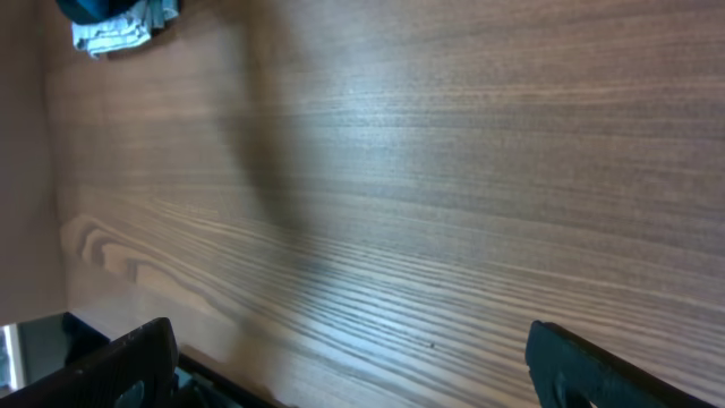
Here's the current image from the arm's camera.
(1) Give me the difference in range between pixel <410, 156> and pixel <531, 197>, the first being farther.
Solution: Pixel <410, 156> sits 1.9 inches further back.
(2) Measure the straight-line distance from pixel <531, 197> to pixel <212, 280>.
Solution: 16.2 inches
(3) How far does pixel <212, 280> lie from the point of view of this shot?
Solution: Estimated at 19.5 inches.
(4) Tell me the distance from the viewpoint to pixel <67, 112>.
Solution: Close to 27.5 inches.
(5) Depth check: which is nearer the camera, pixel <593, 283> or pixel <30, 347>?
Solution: Pixel <593, 283> is nearer the lens.
